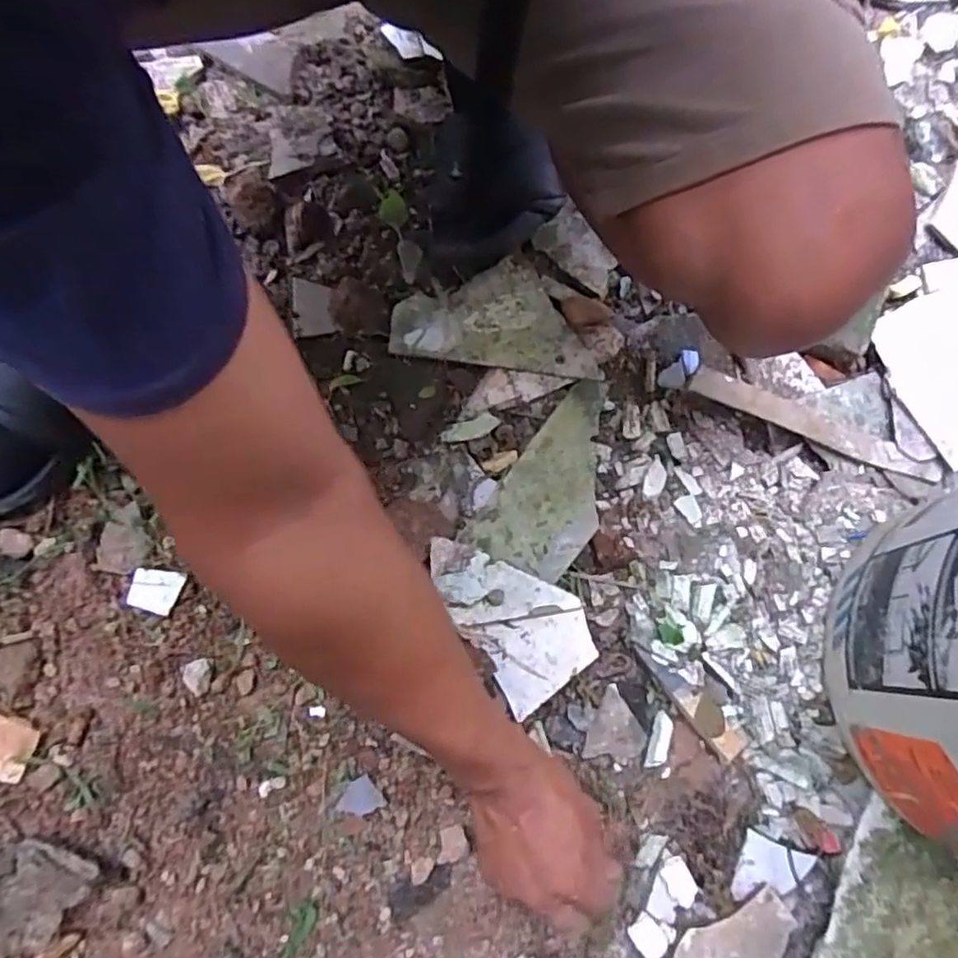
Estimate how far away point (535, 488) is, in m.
0.53
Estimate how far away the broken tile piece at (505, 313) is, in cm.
58.7
